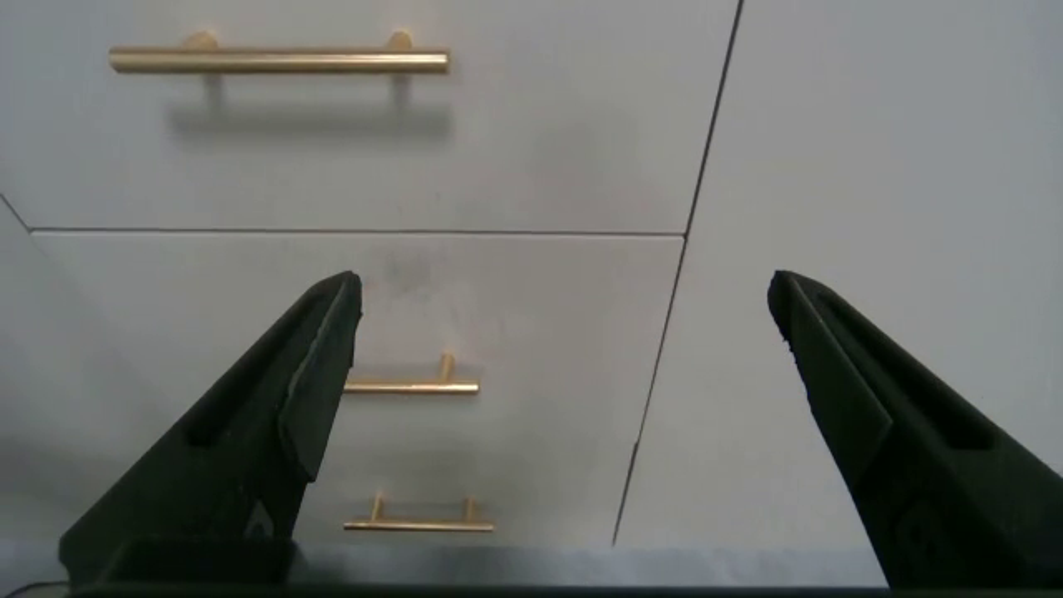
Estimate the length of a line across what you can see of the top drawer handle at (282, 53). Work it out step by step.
True size ≈ 14.4 cm
Opposite edges: (110, 53), (449, 53)
Apparent size = 449 - 110 = 339 px
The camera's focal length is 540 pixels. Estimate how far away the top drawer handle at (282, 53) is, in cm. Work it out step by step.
Depth = focal length * true size / apparent size = 540 * 14.4 / 339 = 22.9 cm
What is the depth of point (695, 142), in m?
0.287
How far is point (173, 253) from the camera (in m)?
0.332
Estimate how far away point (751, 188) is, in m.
0.308
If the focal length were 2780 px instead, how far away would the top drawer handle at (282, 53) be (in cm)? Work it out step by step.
Depth = focal length * true size / apparent size = 2780 * 14.4 / 339 = 118.1 cm
